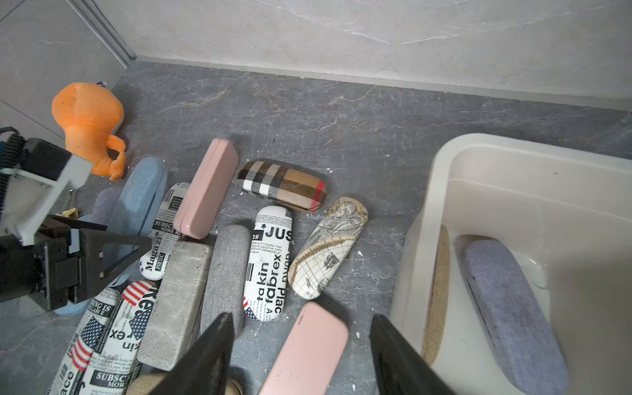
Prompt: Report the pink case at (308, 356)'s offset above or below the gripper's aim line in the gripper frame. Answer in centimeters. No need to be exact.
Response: down by 20 centimeters

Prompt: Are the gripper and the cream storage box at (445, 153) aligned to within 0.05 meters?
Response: no

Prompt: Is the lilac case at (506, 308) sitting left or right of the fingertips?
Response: right

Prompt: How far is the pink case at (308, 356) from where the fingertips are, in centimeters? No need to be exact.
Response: ~22 centimeters

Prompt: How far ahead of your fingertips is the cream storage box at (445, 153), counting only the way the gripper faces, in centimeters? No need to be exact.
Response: ~13 centimeters

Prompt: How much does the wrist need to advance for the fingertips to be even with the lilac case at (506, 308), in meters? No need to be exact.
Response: ~0.11 meters

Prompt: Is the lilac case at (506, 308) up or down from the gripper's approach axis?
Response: down

